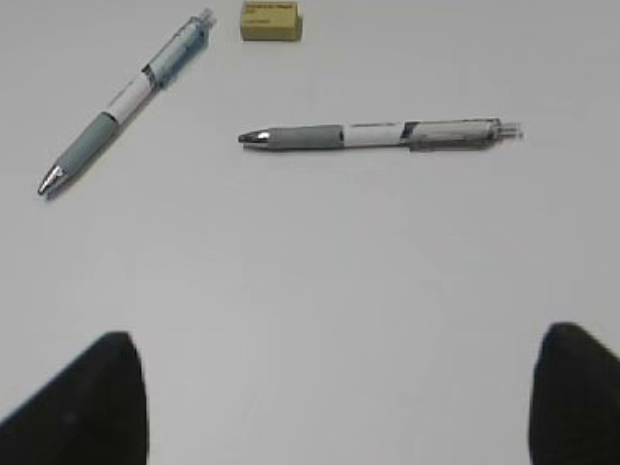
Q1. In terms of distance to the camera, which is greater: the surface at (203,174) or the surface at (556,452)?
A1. The surface at (203,174)

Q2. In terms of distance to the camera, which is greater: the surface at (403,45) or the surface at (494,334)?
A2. The surface at (403,45)

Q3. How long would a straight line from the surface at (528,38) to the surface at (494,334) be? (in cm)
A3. 18.7 cm

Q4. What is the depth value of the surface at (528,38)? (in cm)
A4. 45.2 cm

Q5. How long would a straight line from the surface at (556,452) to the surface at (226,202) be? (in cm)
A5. 30.6 cm

